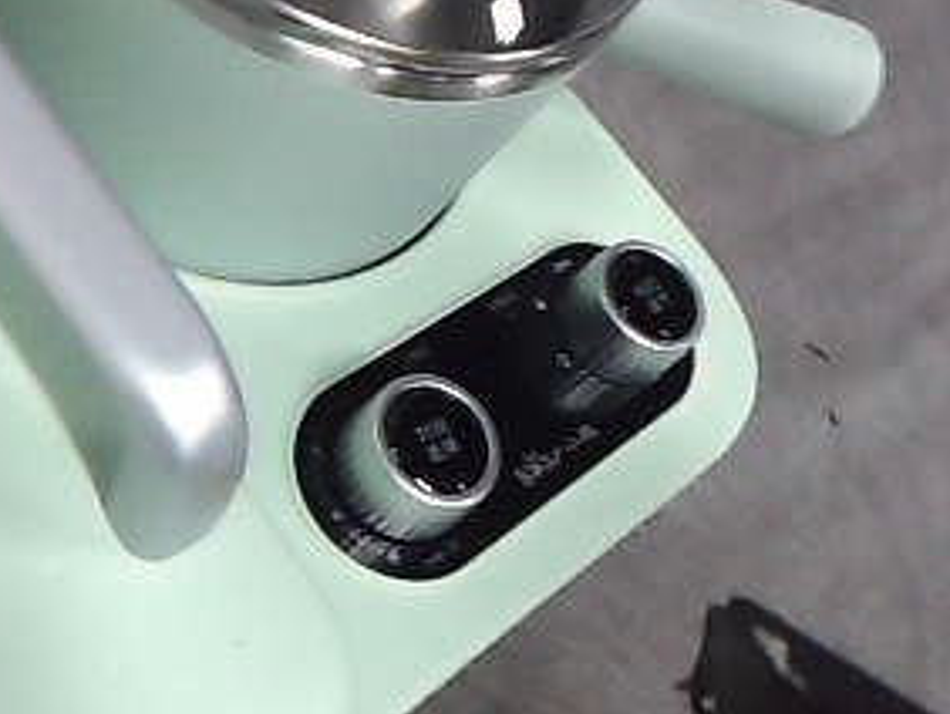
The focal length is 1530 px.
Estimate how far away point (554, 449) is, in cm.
37.6
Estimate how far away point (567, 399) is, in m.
0.39
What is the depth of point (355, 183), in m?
0.34
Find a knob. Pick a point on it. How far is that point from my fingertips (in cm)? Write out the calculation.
Where the fingertips would meet: pixel (263, 655), depth ≈ 12.3 cm
Knob: pixel (416, 452), depth ≈ 33.6 cm
Forward = object depth − fingertip depth = 33.6 − 12.3 = 21.3 cm
Right of the fingertips ≈ 3.5 cm
Down from the fingertips ≈ 0.7 cm
Total distance = √(forward² + right² + down²) = √(21.3² + 3.5² + 0.7²) = 21.6 cm
